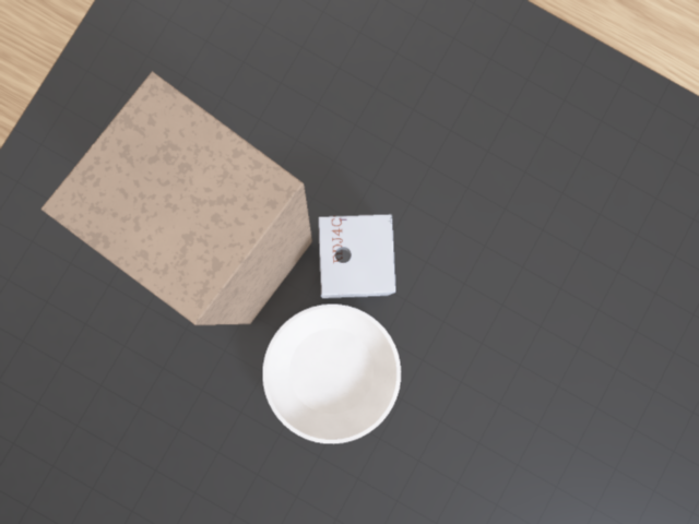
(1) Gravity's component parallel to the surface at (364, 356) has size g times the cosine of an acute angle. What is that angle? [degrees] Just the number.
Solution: 89
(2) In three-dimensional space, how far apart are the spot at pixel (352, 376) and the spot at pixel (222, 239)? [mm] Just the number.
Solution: 274
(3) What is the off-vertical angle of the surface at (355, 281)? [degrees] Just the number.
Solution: 90
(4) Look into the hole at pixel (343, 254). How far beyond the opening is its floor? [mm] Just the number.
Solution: 21
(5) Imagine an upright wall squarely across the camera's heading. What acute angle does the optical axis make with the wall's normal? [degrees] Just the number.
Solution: 84
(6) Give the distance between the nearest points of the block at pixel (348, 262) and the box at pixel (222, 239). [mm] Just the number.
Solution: 7
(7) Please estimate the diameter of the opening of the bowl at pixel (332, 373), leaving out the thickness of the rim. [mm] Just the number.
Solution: 107
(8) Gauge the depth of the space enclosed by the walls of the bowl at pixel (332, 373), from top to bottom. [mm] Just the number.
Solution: 28
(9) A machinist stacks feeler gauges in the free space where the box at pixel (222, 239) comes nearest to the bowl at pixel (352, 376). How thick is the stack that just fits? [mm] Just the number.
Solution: 25
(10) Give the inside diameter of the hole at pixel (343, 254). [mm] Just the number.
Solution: 13
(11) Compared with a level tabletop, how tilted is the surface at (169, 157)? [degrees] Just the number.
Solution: 0
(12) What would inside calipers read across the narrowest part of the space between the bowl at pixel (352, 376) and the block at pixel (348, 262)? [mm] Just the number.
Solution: 7
